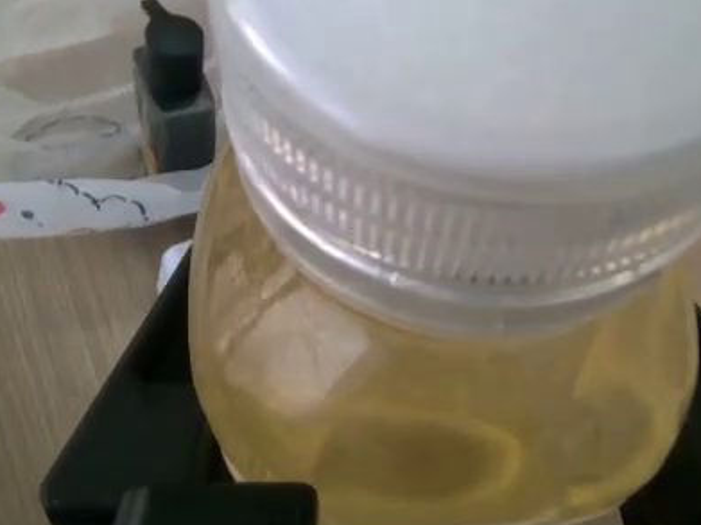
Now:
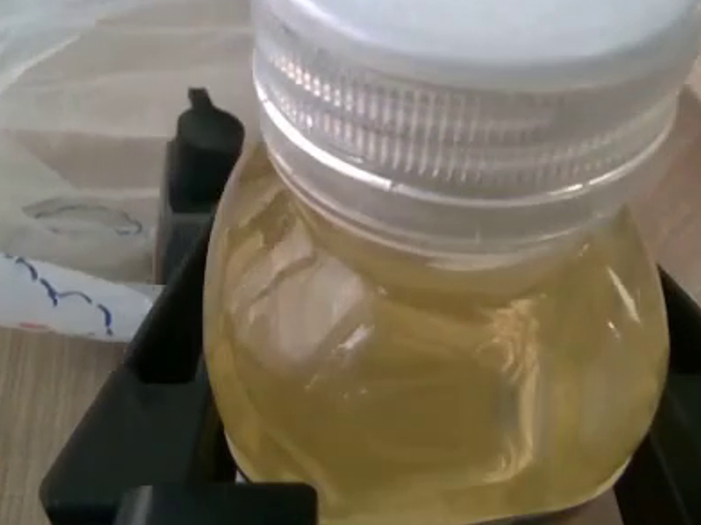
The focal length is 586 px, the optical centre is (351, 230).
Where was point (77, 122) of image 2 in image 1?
[25, 42]
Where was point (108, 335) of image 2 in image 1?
[144, 222]
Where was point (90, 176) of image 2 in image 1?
[55, 90]
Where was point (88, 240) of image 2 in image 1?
[80, 149]
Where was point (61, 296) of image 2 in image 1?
[102, 201]
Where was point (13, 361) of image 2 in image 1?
[65, 261]
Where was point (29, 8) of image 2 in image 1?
out of view
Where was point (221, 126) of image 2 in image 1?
[181, 30]
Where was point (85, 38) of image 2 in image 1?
out of view
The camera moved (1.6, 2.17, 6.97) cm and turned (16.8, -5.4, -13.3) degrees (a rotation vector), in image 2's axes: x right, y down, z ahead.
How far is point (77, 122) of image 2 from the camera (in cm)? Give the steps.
Same point in image 1: (25, 42)
Lens distortion: small
Without the rotation = (25, 42) rotated by (-16.8, 5.4, 13.3) degrees = (138, 167)
Shift in x = 138 − 77 = 61 px
Pixels from centre = 138 − 351 = -213 px
Depth = (focal length × move right − pixels from centre × move ahead) / shift = (586 × 1.6 − (-213) × 6.97) / 61 = (937.6 − (-1484.61)) / 61 = 2422.21 / 61 = 39.7 cm
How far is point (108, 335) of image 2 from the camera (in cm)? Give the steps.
Same point in image 1: (144, 222)
Lens distortion: small
Without the rotation = (144, 222) rotated by (-16.8, 5.4, 13.3) degrees = (187, 352)
Shift in x = 187 − 108 = 79 px
Pixels from centre = 187 − 351 = -164 px
Depth = (focal length × move right − pixels from centre × move ahead) / shift = (586 × 1.6 − (-164) × 6.97) / 79 = (937.6 − (-1143.08)) / 79 = 2080.68 / 79 = 26.3 cm
